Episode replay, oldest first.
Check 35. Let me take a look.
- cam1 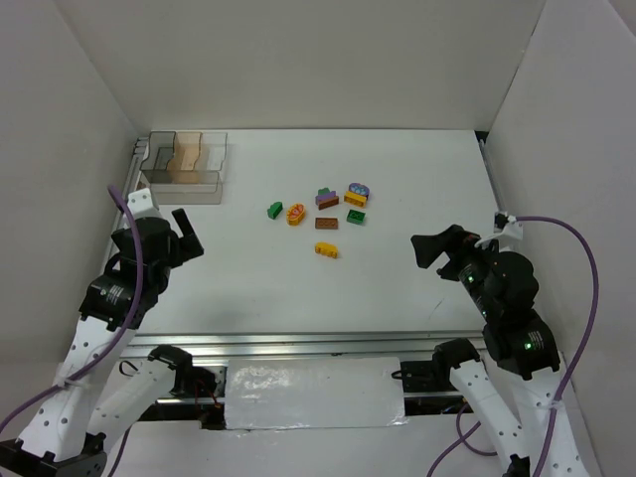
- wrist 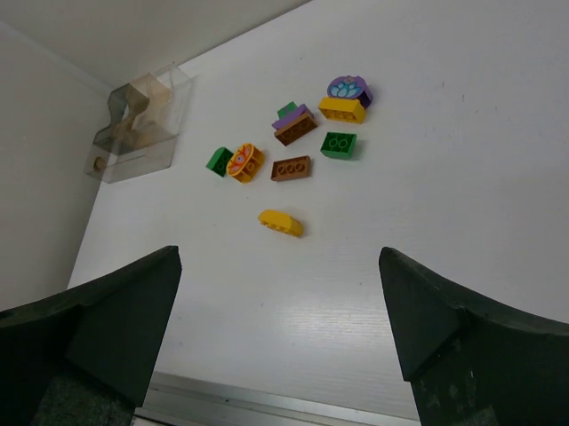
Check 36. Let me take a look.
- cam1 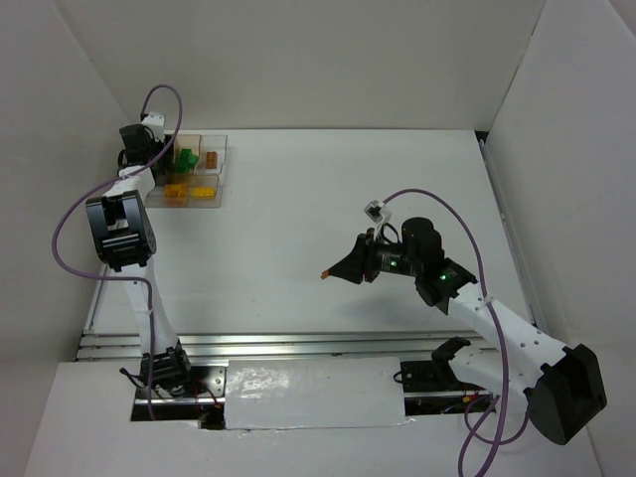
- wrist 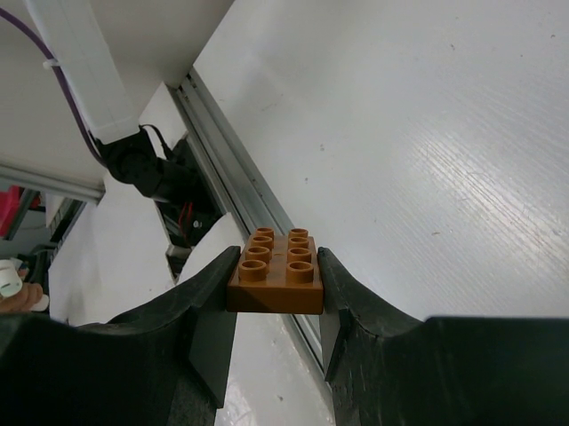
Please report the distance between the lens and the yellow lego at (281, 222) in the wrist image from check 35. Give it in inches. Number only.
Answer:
19.0
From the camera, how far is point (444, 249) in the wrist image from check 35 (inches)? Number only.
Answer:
15.1
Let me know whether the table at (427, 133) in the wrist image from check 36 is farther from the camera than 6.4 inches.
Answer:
yes
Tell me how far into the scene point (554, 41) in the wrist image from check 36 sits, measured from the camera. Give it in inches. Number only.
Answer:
10.6
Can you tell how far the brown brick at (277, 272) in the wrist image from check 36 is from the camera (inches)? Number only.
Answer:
4.9
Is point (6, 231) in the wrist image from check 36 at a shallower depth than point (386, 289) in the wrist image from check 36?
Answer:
no
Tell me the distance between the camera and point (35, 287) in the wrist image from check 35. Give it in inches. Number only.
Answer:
30.5
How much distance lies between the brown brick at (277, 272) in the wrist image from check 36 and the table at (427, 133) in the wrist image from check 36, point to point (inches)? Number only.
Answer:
9.9
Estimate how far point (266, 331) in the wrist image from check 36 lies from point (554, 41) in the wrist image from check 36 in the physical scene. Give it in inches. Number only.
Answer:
14.5
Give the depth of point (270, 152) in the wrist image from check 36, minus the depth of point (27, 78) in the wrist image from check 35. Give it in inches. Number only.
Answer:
-14.3
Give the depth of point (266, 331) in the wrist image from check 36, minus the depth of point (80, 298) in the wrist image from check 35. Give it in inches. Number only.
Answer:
11.5
